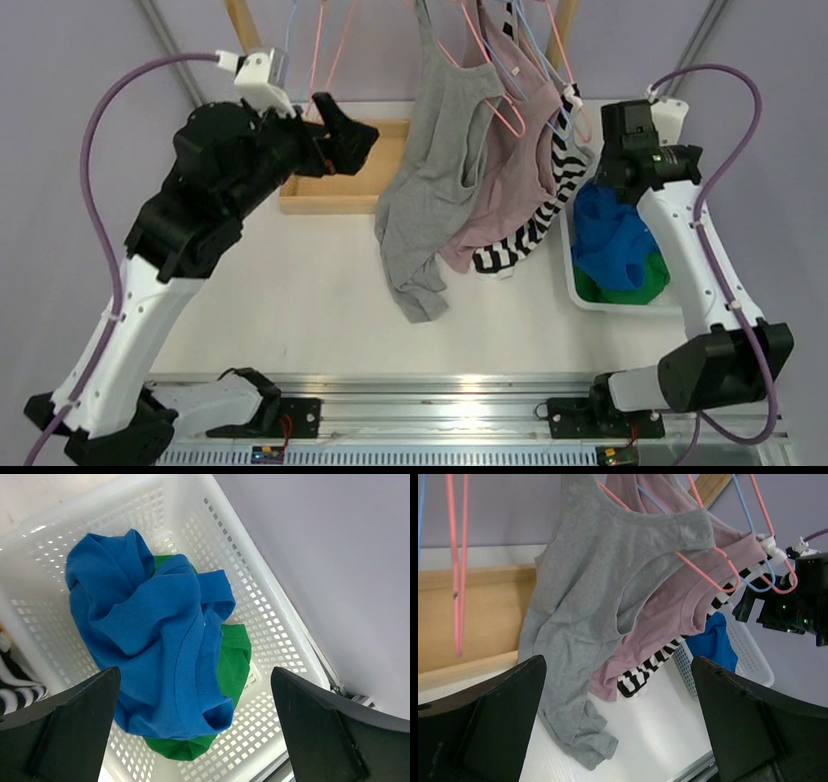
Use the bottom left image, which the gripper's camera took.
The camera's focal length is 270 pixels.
Prompt: Left/right offset of the white basket at <276, 609> with respect to the end effector? No need to be exact.
Response: 10 cm right.

Prompt: how far forward must the claw go to be level with the white basket at <276, 609>
No need to be exact.
Response: Approximately 15 cm.

